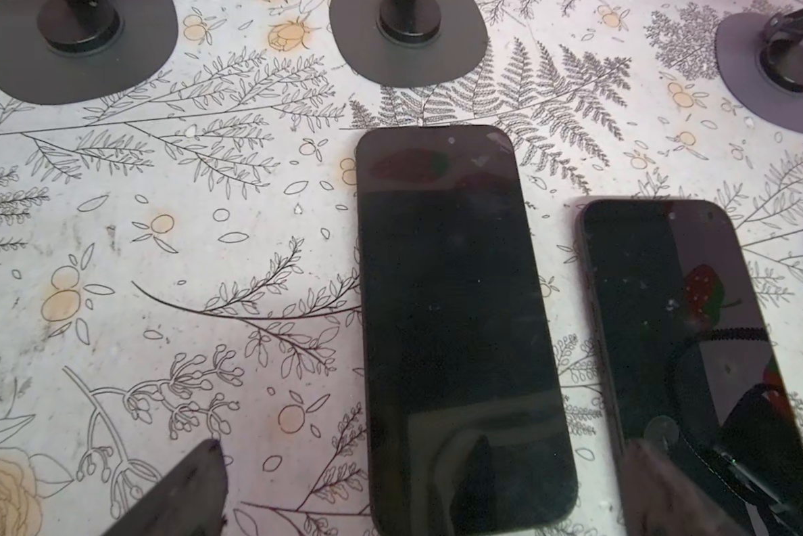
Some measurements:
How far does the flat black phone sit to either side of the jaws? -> right 1.3 centimetres
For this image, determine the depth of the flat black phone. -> about 17.3 centimetres
